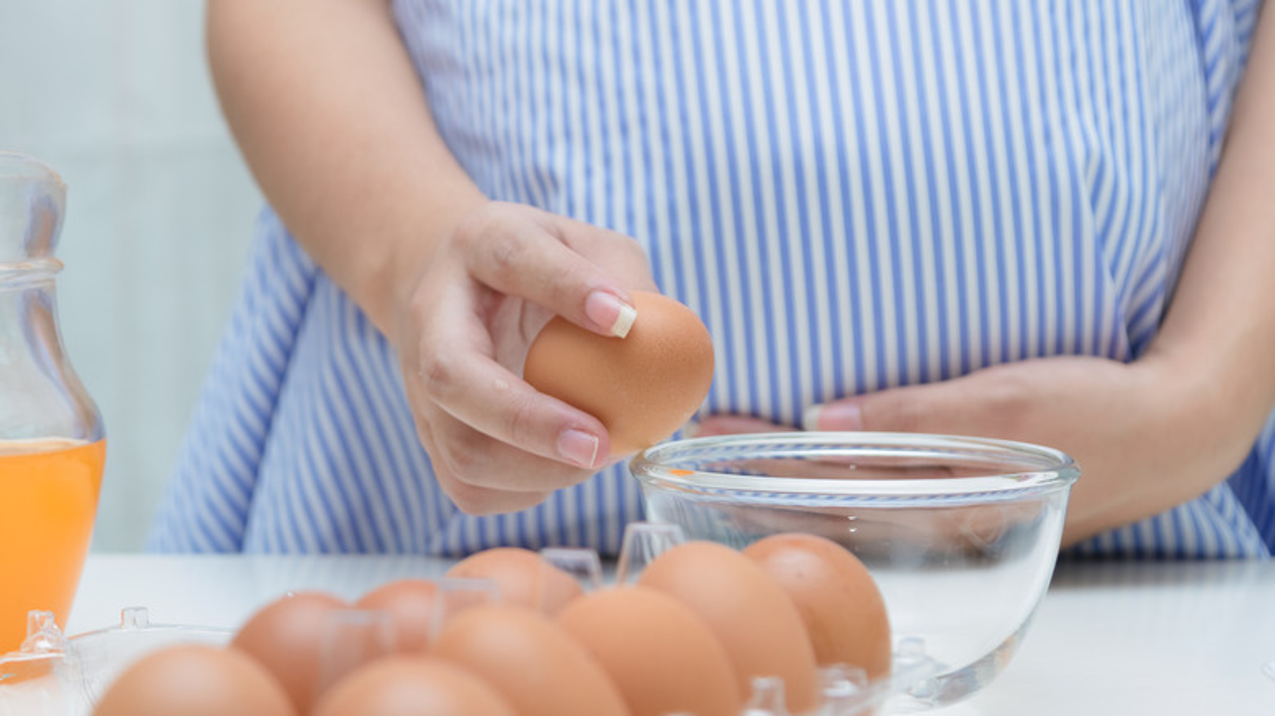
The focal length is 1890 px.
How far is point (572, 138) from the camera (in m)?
0.80
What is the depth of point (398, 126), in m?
0.79
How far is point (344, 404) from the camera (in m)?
0.87
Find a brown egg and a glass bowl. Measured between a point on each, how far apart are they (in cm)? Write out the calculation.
Brown egg: pixel (628, 371), depth ≈ 59.1 cm
Glass bowl: pixel (894, 523), depth ≈ 53.3 cm
Gap across the image ≈ 8.7 cm
Depth gap = 59.1 - 53.3 = 5.8 cm
Straight-line distance = √(gap across the image² + depth gap²) = √(8.7² + 5.8²) = 10.5 cm
